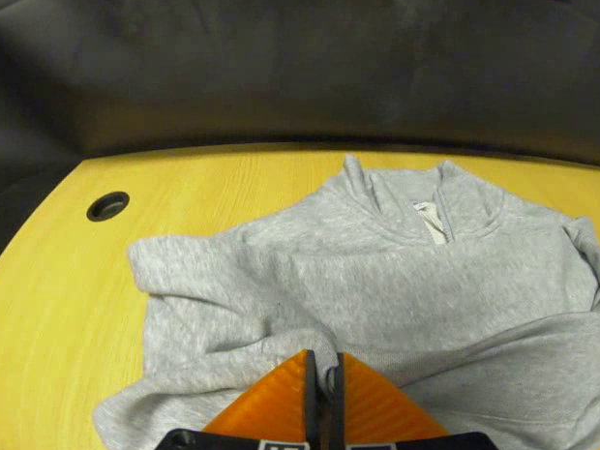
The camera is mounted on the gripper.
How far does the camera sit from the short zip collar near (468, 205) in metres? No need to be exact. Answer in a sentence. In this image, the depth of the short zip collar near (468, 205) is roughly 0.24 meters.
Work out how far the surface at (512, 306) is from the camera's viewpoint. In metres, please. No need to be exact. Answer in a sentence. Measured from the camera, the surface at (512, 306) is 0.17 meters away.
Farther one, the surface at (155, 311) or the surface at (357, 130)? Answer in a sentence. Given the surface at (155, 311) and the surface at (357, 130), the farther one from the lens is the surface at (357, 130).
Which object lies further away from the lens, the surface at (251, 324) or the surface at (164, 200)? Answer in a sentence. Of the surface at (251, 324) and the surface at (164, 200), the more distant from the viewpoint is the surface at (164, 200).
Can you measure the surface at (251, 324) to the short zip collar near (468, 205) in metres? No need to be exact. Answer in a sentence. In the real scene, the surface at (251, 324) and the short zip collar near (468, 205) are separated by 0.21 meters, point to point.
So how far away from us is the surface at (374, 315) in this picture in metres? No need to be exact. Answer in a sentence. From the viewpoint of this photo, the surface at (374, 315) is 0.18 meters away.
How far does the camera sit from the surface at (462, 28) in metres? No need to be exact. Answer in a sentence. Seen from the camera, the surface at (462, 28) lies at a depth of 0.23 meters.
